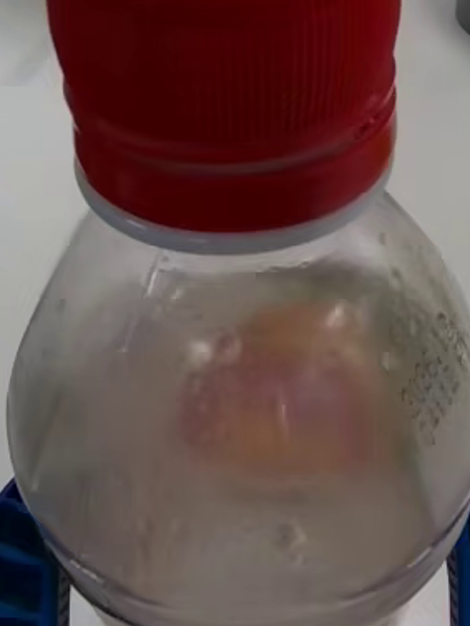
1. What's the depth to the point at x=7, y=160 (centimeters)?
It's about 38.3 centimeters away.
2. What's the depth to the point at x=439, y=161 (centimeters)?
It's about 37.2 centimeters away.
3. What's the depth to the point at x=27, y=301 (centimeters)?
It's about 30.5 centimeters away.
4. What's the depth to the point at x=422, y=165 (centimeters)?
It's about 37.1 centimeters away.
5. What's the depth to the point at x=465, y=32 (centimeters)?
It's about 48.2 centimeters away.
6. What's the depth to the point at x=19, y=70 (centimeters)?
It's about 46.3 centimeters away.
